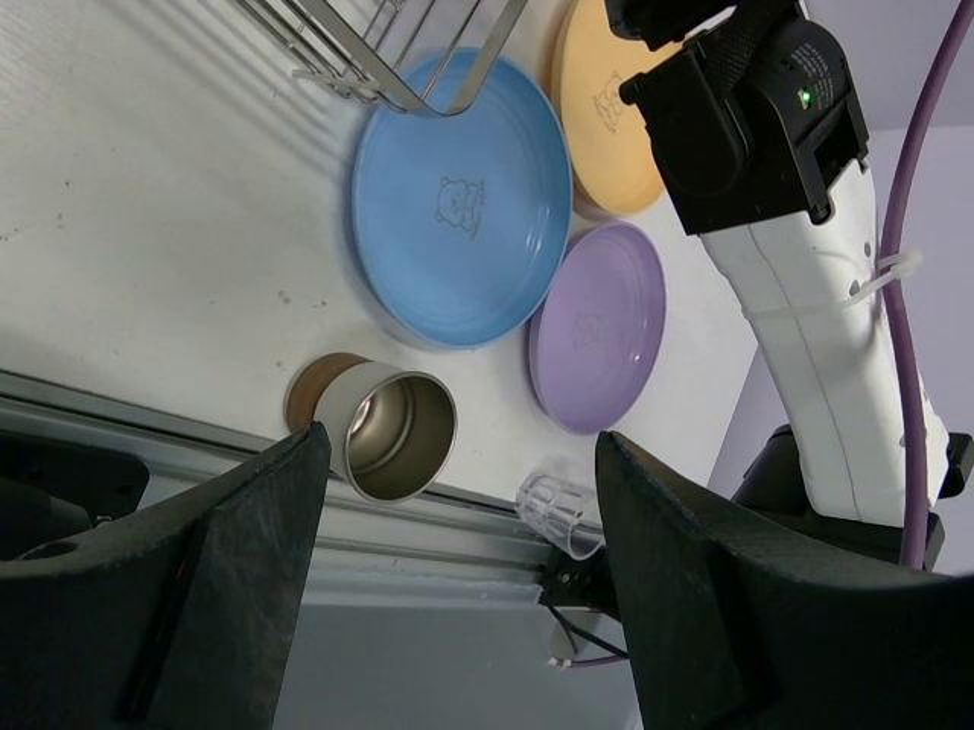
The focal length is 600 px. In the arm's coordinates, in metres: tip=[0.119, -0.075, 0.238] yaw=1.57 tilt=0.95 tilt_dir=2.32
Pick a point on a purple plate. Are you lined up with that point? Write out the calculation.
Purple plate: pixel (597, 330)
Spot straight below the gripper: (156, 307)
Gap right in the picture ≈ 0.382 m
Gap up in the picture ≈ -0.072 m
Picture right, in the arm's axes = (cos(yaw), sin(yaw)) = (cos(1.57), sin(1.57)) = (0.001, 1.000)
Picture up, in the arm's axes = (-sin(yaw), cos(yaw)) = (-1.000, 0.001)
Move = gap right * picture right + gap up * picture up = 0.382 * (0.001, 1.000) + (-0.072) * (-1.000, 0.001) = (0.072, 0.382) m
New position = tip + move = (0.119, -0.075) + (0.072, 0.382) = (0.191, 0.307) m
Length of the move = sqrt(0.072^2 + 0.382^2) = 0.389 m
Lined up (within 0.02 m)? 0.389 >= 0.02, so no
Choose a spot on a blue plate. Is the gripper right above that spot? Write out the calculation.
Blue plate: pixel (461, 198)
Spot straight below the gripper: (156, 307)
Gap right in the picture ≈ 0.208 m
Gap up in the picture ≈ 0.053 m
Picture right, in the arm's axes = (cos(yaw), sin(yaw)) = (cos(1.57), sin(1.57)) = (0.001, 1.000)
Picture up, in the arm's axes = (-sin(yaw), cos(yaw)) = (-1.000, 0.001)
Move = gap right * picture right + gap up * picture up = 0.208 * (0.001, 1.000) + 0.053 * (-1.000, 0.001) = (-0.053, 0.208) m
New position = tip + move = (0.119, -0.075) + (-0.053, 0.208) = (0.066, 0.133) m
Length of the move = sqrt((-0.053)^2 + 0.208^2) = 0.215 m
Lined up (within 0.02 m)? 0.215 >= 0.02, so no
